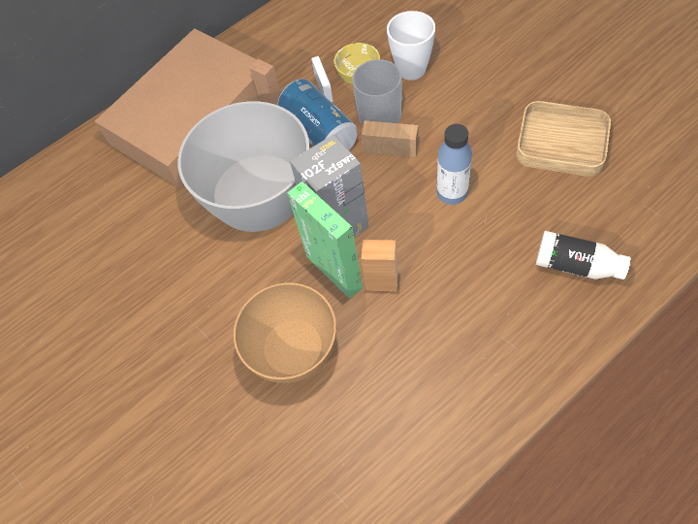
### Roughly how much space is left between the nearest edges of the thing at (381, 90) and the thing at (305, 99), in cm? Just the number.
2

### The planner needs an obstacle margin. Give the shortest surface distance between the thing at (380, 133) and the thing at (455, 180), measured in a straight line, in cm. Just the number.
6

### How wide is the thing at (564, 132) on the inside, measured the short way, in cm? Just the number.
10

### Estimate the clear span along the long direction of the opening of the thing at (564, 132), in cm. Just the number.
12

